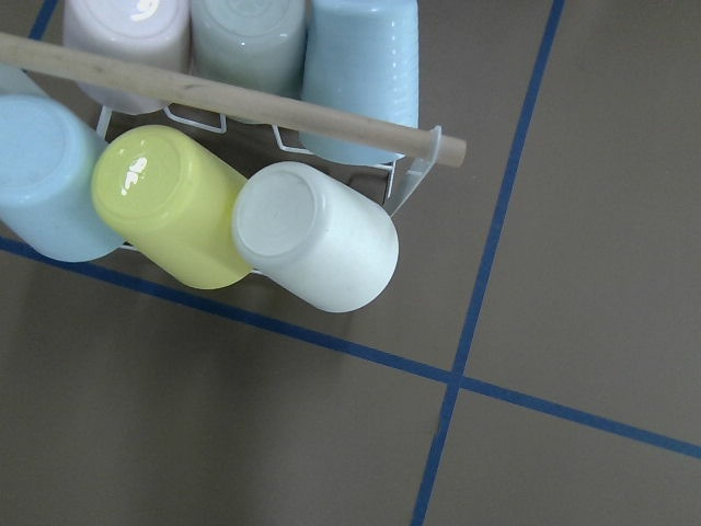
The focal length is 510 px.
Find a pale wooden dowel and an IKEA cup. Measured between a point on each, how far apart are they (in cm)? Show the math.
Pale wooden dowel: at (39, 57), depth ≈ 22.3 cm
IKEA cup: at (49, 148), depth ≈ 23.1 cm
Gap in the image plane ≈ 3.8 cm
Depth gap = 23.1 - 22.3 = 0.8 cm
Straight-line distance = √(gap in the image plane² + depth gap²) = √(3.8² + 0.8²) = 3.9 cm
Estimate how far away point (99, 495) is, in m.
0.368
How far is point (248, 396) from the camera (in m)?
0.387
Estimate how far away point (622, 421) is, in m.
0.414
